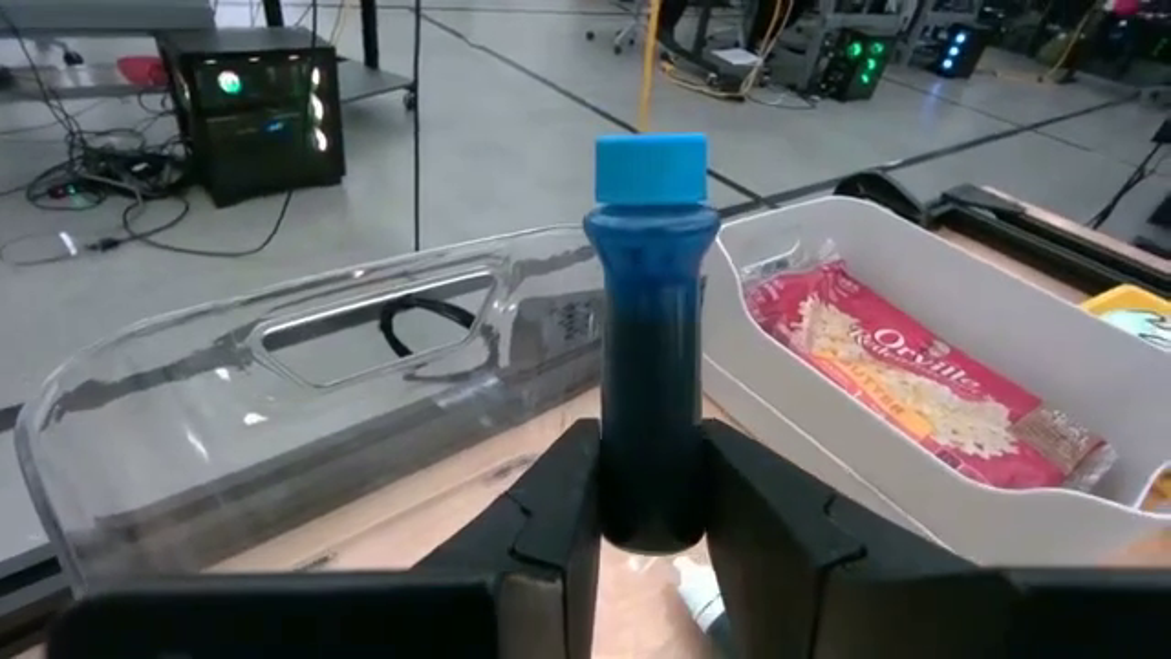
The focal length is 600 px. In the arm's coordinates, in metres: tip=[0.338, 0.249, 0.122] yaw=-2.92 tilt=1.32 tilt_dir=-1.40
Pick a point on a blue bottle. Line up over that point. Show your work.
Blue bottle: pixel (644, 348)
Spot straight below the gripper: (645, 438)
Error right in the image ≈ -0.006 m
Error up in the image ≈ -0.006 m, after correcting for the viewing angle (in raw pixels, the point is above the landing spot)
Image right, in the arm's axes = (cos(yaw), sin(yaw)) = (cos(-2.92), sin(-2.92)) = (-0.976, -0.220)
Image up, in the arm's axes = (-sin(yaw), cos(yaw)) = (0.220, -0.976)
Move = error right * image right + error up * image up = -0.006 * (-0.976, -0.220) + (-0.006) * (0.220, -0.976) = (0.005, 0.007) m
Goal = tip + move = (0.338, 0.249) + (0.005, 0.007) = (0.343, 0.256) m
Length of the move = sqrt(0.005^2 + 0.007^2) = 0.009 m
Lined up already (within 0.02 m)? 0.009 < 0.02, so yes
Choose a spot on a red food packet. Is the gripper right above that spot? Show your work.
Red food packet: pixel (924, 383)
Spot straight below the gripper: (645, 438)
Error right in the image ≈ 0.162 m
Error up in the image ≈ 0.138 m
Image right, in the arm's axes = (cos(yaw), sin(yaw)) = (cos(-2.92), sin(-2.92)) = (-0.976, -0.220)
Image up, in the arm's axes = (-sin(yaw), cos(yaw)) = (0.220, -0.976)
Move = error right * image right + error up * image up = 0.162 * (-0.976, -0.220) + 0.138 * (0.220, -0.976) = (-0.128, -0.170) m
Goal = tip + move = (0.338, 0.249) + (-0.128, -0.170) = (0.210, 0.079) m
Length of the move = sqrt((-0.128)^2 + (-0.170)^2) = 0.213 m
Lined up (within 0.02 m)? 0.213 >= 0.02, so no
